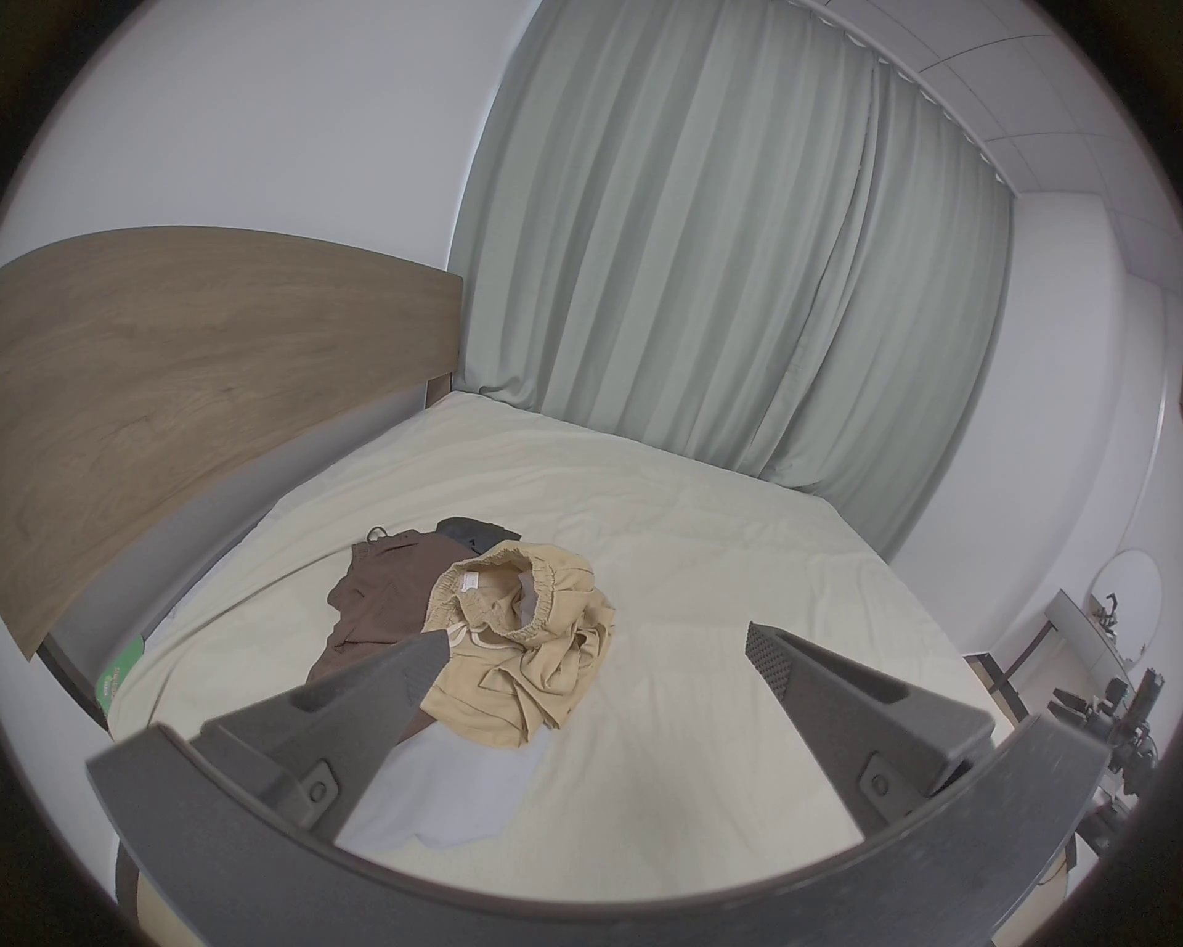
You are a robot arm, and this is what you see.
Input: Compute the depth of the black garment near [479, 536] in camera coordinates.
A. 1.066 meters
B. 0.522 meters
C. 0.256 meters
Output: B.
